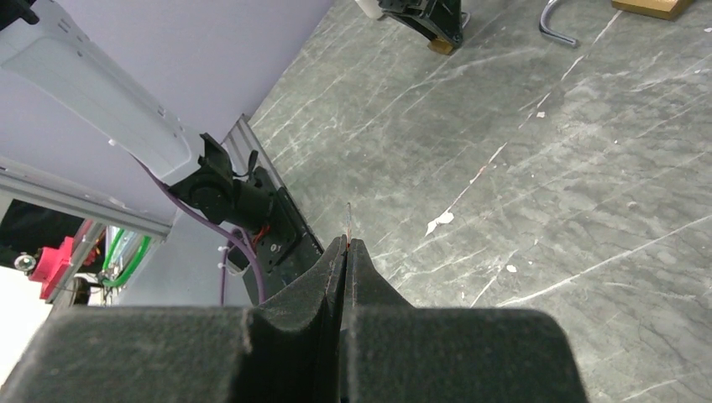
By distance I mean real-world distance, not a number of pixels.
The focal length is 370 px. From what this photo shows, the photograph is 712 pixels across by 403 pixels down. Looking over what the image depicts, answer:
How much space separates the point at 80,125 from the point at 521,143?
2.349ft

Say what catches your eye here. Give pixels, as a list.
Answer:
- key (348,225)

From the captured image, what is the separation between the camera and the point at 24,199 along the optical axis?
0.619 m

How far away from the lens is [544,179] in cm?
30.3

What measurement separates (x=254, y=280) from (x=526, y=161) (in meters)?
0.378

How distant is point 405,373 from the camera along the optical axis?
0.030 m

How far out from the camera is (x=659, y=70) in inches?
10.89

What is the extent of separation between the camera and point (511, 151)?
332mm

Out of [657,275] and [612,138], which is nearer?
[657,275]

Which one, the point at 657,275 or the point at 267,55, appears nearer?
the point at 657,275

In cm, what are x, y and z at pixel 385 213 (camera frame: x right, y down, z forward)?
(2.6, 1.5, 40.2)

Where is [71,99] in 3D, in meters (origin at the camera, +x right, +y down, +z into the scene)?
(-0.270, -0.093, 0.334)

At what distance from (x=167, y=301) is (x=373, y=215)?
478 mm

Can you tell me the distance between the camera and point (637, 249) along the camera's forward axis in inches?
9.59

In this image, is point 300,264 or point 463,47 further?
point 300,264

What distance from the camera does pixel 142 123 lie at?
37.4 centimetres

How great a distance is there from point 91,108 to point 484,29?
16.38 inches

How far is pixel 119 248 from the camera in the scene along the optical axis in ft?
3.049
